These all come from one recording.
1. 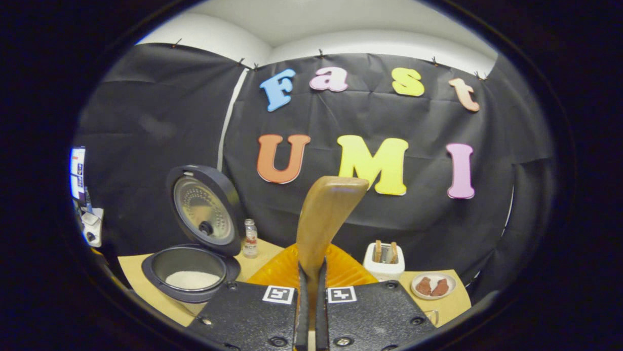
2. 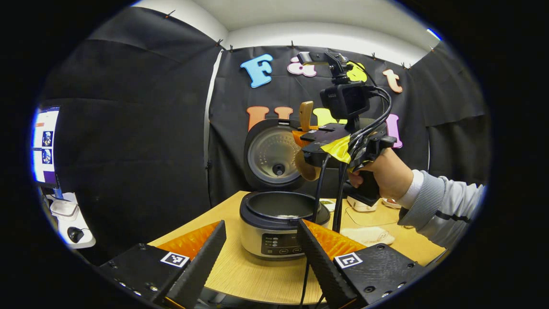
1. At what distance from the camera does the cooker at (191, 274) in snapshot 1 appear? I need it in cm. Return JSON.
{"value_cm": 27.0}
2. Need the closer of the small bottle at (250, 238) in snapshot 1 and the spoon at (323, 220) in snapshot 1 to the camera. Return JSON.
{"value": "spoon"}
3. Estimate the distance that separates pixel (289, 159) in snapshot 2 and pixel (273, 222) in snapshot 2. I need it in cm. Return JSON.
{"value_cm": 23.9}
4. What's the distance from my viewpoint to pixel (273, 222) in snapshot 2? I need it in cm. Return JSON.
{"value_cm": 26.1}
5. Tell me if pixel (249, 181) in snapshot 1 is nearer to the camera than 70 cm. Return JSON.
{"value": false}
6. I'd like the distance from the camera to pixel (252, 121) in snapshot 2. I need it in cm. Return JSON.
{"value_cm": 95.7}
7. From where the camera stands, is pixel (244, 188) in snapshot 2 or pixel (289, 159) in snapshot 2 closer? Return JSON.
{"value": "pixel (289, 159) in snapshot 2"}
